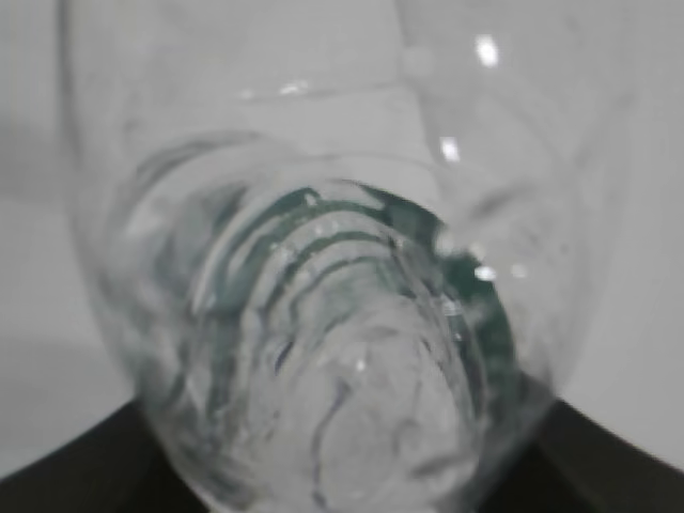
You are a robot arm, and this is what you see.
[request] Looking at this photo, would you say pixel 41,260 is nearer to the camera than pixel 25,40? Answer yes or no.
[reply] Yes
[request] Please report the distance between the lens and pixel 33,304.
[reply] 0.217 m
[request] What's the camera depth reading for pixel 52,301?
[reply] 0.223 m
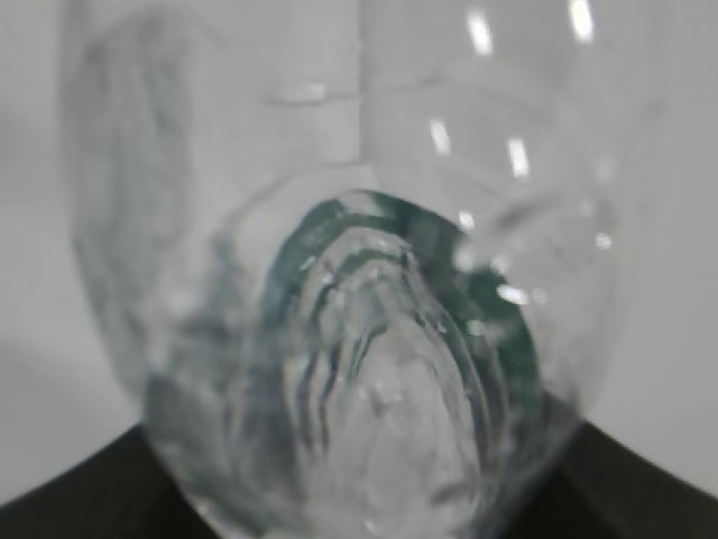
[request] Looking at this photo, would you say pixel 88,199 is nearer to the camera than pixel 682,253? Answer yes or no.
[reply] Yes
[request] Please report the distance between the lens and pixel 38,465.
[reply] 0.224 m
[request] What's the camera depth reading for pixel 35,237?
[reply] 0.245 m
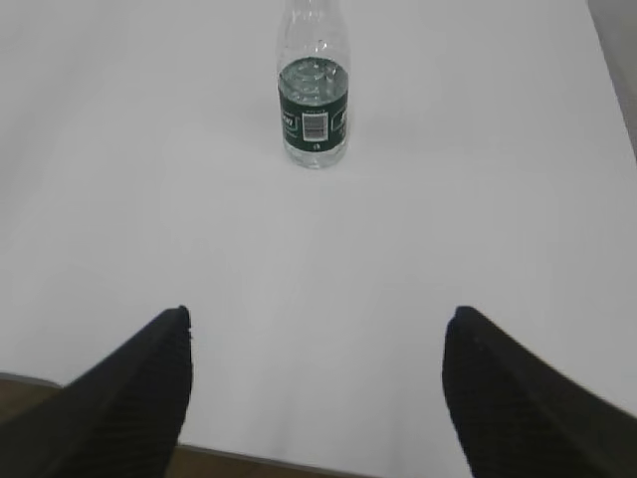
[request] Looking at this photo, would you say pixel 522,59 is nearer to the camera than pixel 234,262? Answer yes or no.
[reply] No
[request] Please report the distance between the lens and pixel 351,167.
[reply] 0.454 m
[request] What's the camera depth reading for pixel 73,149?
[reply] 0.467 m
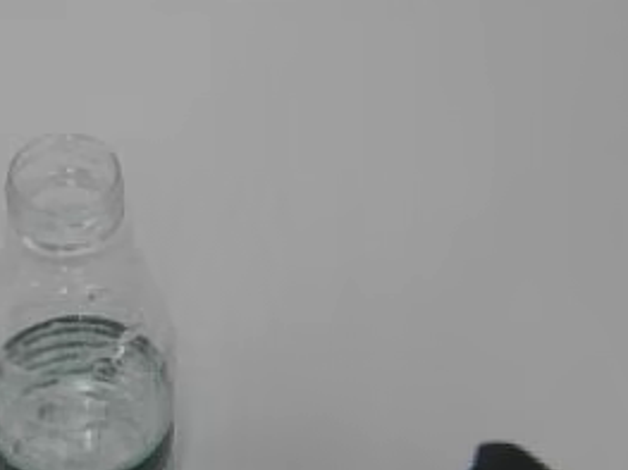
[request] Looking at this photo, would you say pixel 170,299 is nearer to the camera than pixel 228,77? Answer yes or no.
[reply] Yes
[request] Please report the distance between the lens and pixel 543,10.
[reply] 0.638 m
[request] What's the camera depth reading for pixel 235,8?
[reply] 0.615 m
